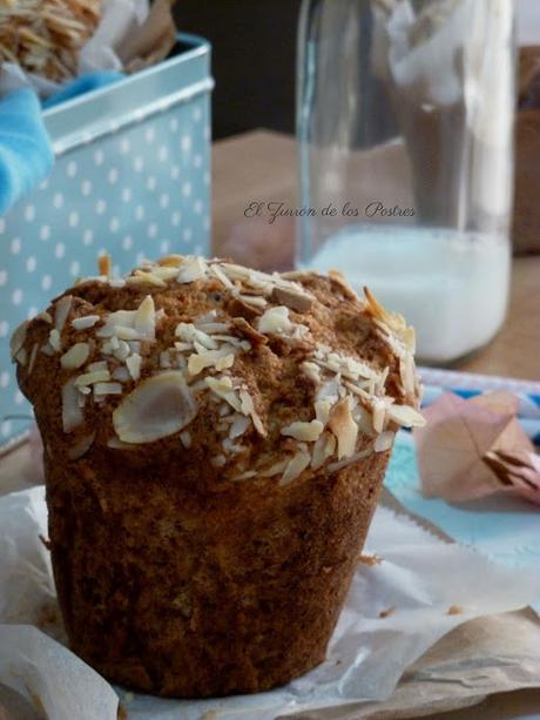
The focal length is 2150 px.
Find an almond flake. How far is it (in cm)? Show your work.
Location: (155, 409)
Endpoints: (116, 433), (188, 388)
Size in pixels = sqrt((188 - 116)^2 + (433 - 388)^2) = 85 px
Actual size: about 1.8 cm
Depth = focal length * actual size / size in pixels = 2150 * 1.8 / 85 = 45.5 cm
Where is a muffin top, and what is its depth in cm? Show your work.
Location: (220, 371)
Endpoints: (15, 361), (417, 382)
Size in pixels = sqrt((417 - 15)^2 + (382 - 361)^2) = 403 px
Actual size: about 8.6 cm
Depth = focal length * actual size / size in pixels = 2150 * 8.6 / 403 = 45.9 cm
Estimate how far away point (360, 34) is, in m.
0.652
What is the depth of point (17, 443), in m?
0.594
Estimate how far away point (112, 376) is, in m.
0.455
